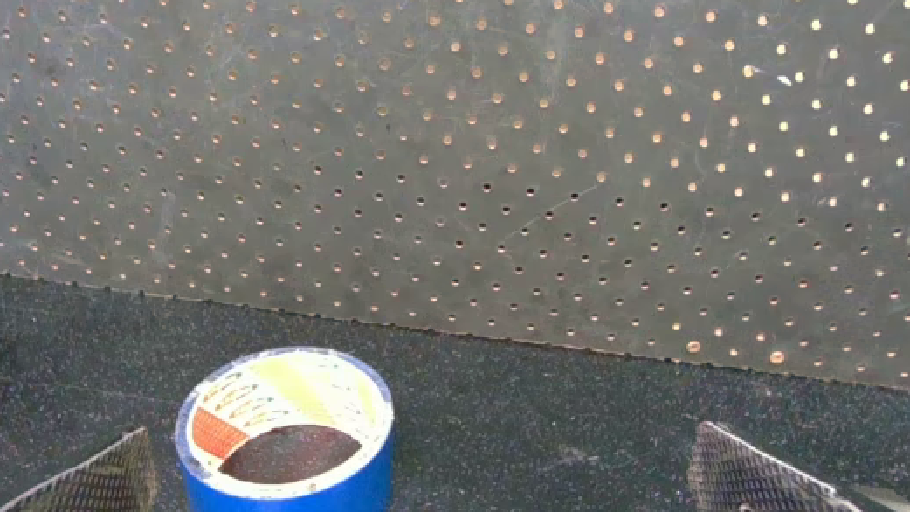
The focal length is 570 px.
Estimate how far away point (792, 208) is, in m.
0.316
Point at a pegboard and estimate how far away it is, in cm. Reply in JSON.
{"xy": [627, 154], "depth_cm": 31.7}
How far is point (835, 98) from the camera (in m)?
0.290
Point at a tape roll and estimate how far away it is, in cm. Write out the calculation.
Pixel: (285, 488)
Endpoints: (180, 456), (390, 456)
Span in the image = 390 − 180 = 210 px
True span ≈ 8.5 cm
Distance from the camera = focal length × true span ÷ span in the image = 570 × 8.5 ÷ 210 = 23.1 cm
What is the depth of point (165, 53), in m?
0.332
